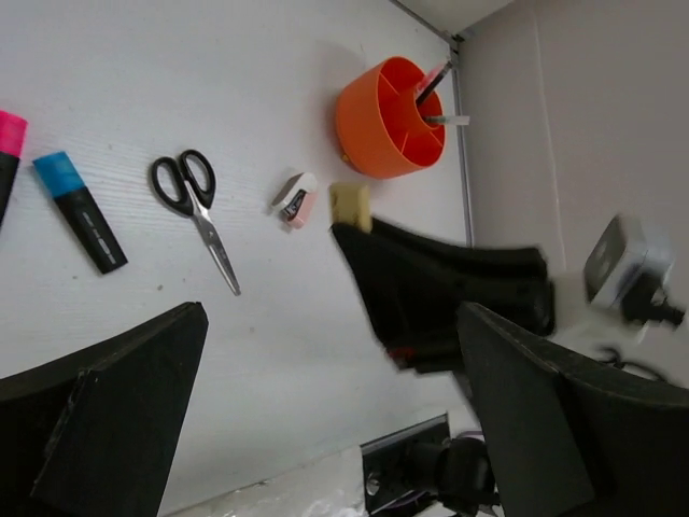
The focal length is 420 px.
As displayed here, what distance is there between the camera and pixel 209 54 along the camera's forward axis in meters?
0.460

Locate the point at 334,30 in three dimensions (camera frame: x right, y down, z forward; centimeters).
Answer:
(-1.9, -33.9, 60.7)

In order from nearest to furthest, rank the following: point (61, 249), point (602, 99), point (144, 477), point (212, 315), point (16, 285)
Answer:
point (144, 477), point (16, 285), point (61, 249), point (212, 315), point (602, 99)

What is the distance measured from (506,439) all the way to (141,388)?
9.3 cm

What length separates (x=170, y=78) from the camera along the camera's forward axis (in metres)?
0.426

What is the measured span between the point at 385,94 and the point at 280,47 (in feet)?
0.481

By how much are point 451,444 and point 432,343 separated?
14.55 inches

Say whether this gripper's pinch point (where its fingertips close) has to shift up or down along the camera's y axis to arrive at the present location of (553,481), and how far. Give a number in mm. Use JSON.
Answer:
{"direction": "down", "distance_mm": 27}

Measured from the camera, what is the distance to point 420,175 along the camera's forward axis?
2.355ft

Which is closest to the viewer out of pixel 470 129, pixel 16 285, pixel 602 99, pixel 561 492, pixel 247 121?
pixel 561 492

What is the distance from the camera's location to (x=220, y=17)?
0.475 m

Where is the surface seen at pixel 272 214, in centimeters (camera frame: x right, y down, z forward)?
(-8.8, -5.8, 49.6)

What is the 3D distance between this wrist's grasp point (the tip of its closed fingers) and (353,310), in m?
0.424

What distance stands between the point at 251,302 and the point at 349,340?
156mm

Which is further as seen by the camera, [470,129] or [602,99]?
[470,129]

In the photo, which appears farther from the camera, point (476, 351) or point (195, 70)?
point (195, 70)

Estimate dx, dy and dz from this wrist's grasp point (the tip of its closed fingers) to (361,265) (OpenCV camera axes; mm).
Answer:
(14, -16, 106)

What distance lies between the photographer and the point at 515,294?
0.738ft

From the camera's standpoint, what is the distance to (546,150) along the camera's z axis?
0.767 meters

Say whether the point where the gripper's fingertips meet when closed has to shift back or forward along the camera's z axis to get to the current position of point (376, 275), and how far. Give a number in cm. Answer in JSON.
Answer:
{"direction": "forward", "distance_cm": 10.4}

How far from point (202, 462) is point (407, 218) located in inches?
17.64

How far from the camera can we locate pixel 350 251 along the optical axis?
0.254m

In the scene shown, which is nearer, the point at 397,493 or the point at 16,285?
the point at 16,285

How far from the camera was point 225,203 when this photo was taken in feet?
1.490

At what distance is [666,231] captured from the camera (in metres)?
0.636

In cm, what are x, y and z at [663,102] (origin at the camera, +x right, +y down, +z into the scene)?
(48.6, -24.9, 64.1)

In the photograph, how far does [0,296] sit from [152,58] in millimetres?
259
